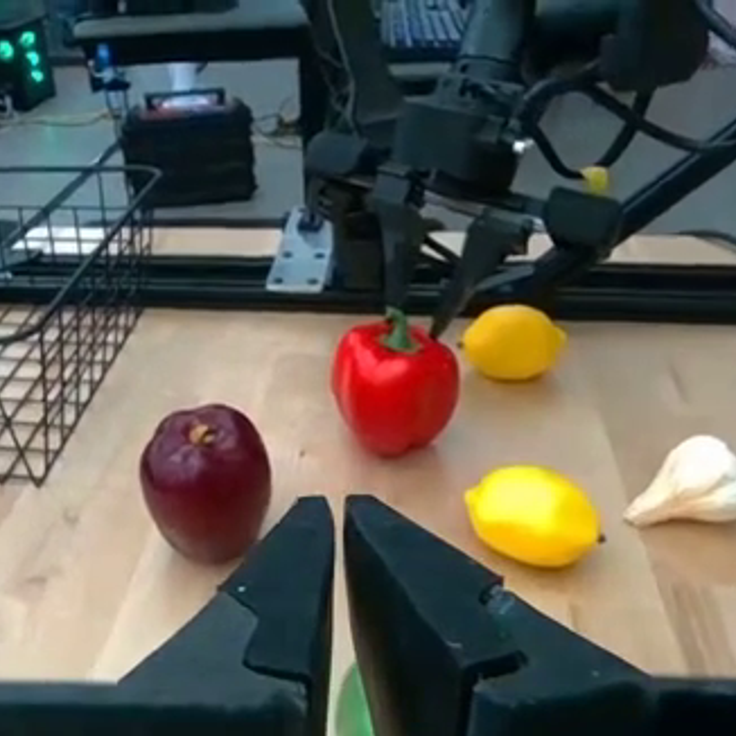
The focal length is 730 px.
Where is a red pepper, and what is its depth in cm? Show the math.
Position in the image: (393, 371)
Edges: (366, 325), (428, 442)
Span in the image = √((428 - 366)² + (442 - 325)²) = 132 px
Actual span ≈ 8.3 cm
Depth = focal length × actual span / span in the image = 730 × 8.3 / 132 = 45.9 cm
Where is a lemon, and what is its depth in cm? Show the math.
Position in the image: (529, 511)
Edges: (491, 474), (577, 560)
Span in the image = √((577 - 491)² + (560 - 474)²) = 122 px
Actual span ≈ 6.1 cm
Depth = focal length × actual span / span in the image = 730 × 6.1 / 122 = 36.5 cm
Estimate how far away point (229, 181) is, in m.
3.116
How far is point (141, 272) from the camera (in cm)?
68.3
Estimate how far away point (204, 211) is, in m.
3.163
